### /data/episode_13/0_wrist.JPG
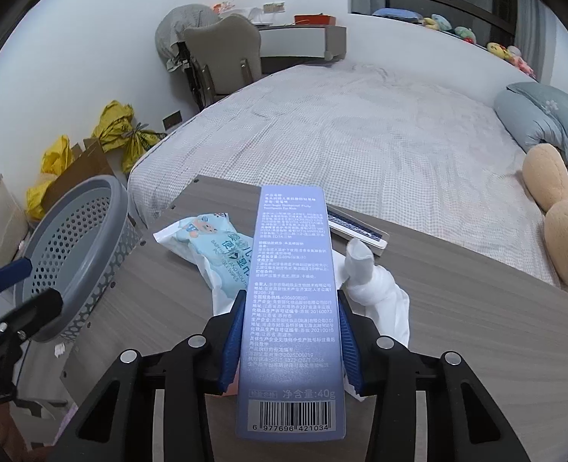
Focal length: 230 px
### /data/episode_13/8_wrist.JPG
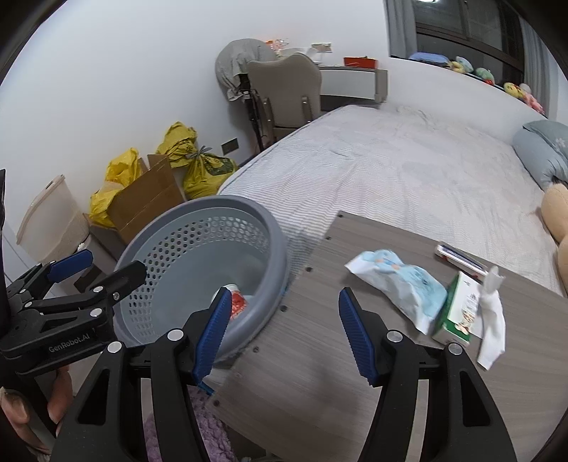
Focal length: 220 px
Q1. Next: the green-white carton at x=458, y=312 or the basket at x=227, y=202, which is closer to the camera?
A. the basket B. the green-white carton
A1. B.

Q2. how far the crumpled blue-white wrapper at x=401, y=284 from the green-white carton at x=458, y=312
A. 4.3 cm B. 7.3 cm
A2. B.

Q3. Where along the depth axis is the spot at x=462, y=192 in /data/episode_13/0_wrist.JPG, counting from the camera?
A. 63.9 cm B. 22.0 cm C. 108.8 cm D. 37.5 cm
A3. D.

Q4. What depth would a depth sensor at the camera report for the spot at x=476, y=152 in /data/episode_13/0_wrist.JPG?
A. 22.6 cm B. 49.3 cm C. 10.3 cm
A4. B.

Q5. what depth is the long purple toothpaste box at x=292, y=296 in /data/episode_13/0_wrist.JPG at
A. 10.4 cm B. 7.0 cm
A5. A.

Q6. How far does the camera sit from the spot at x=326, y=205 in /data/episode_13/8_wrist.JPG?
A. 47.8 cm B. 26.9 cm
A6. A.

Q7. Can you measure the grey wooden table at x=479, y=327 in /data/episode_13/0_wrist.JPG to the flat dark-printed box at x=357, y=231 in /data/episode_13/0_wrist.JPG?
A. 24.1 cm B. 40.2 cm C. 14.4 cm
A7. C.

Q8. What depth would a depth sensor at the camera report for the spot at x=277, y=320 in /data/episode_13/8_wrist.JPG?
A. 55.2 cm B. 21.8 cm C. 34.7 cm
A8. B.

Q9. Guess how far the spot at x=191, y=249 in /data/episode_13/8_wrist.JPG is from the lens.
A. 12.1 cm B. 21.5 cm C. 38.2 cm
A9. C.

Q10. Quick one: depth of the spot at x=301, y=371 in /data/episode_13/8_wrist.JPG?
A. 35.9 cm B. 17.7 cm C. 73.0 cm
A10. B.

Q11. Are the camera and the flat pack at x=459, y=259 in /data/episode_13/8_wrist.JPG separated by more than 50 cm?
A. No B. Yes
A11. A.

